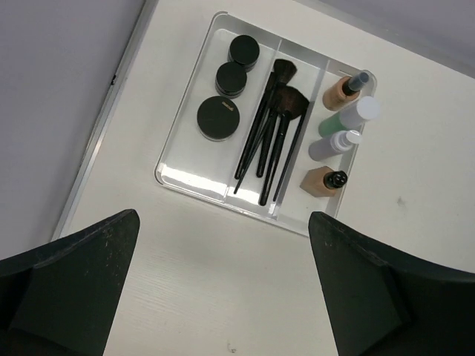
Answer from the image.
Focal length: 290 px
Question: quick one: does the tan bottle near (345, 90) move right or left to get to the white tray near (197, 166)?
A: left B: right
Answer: A

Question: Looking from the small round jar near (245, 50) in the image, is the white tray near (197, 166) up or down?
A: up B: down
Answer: B

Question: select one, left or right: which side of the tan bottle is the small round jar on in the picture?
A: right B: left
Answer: B

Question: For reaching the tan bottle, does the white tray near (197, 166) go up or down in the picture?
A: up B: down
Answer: A

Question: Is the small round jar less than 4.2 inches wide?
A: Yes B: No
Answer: A

